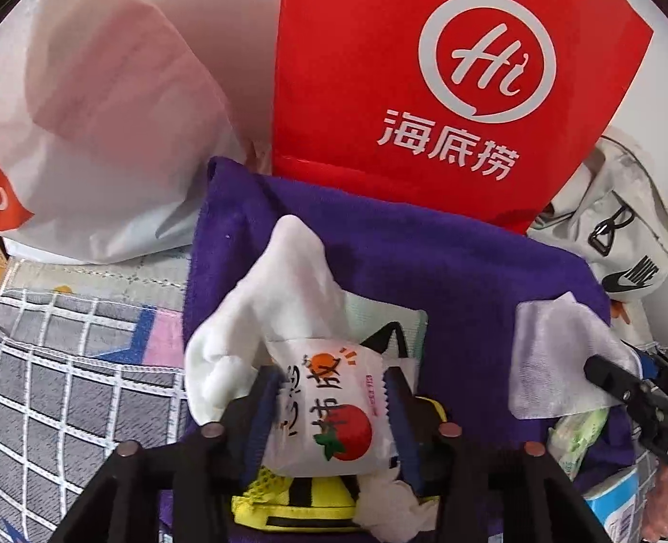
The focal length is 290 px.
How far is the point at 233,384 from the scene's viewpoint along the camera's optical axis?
0.333ft

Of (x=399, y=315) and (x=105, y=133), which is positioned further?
(x=399, y=315)

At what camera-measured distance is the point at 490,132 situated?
0.497 feet

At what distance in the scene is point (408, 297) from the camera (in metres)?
0.197

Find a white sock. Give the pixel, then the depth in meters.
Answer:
(278, 302), 0.120 meters

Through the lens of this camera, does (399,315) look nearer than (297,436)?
No

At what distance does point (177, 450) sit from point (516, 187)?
0.248 m

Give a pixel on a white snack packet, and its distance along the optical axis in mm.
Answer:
(330, 421), 103 mm

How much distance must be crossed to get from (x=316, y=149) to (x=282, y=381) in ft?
0.464

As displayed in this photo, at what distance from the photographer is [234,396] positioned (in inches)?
4.03

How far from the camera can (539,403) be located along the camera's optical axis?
0.491 ft

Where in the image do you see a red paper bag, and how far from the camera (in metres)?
(455, 87), 0.131 metres

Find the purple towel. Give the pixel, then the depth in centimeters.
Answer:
(431, 273), 21.2 centimeters

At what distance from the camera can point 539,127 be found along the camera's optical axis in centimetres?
14.0

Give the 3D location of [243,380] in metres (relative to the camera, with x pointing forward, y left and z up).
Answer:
(0.104, 0.035, -0.041)

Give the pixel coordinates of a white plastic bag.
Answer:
(95,135)

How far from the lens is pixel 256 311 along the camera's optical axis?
112mm

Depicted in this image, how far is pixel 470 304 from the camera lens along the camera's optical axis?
0.205 m

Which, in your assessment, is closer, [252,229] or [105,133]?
[105,133]

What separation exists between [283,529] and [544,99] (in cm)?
26.9

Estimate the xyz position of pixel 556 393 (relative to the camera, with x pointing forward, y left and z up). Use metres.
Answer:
(0.147, -0.156, -0.079)

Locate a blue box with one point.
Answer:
[617,508]

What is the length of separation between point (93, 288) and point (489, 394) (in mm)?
288
